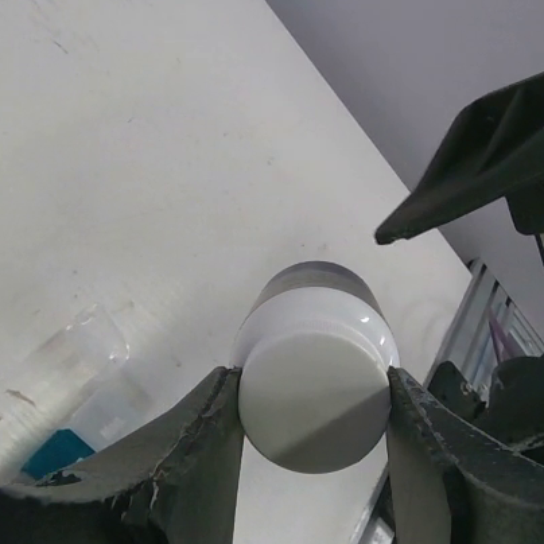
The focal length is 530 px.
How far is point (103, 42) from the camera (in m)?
0.415
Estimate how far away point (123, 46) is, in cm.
42.7
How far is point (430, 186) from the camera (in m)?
0.173
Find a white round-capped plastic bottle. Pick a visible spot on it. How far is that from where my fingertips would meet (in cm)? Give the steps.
Where the fingertips would meet: at (315, 380), depth ≈ 14.9 cm
White round-capped plastic bottle: at (317, 350), depth ≈ 12.9 cm
Forward = object depth − fingertip depth = 12.9 − 14.9 = -2.0 cm
Right of the fingertips ≈ 0.0 cm
Down from the fingertips ≈ -1.0 cm
Straight-line distance = √(forward² + right² + down²) = √((-2.0)² + 0.0² + (-1.0)²) = 2.2 cm
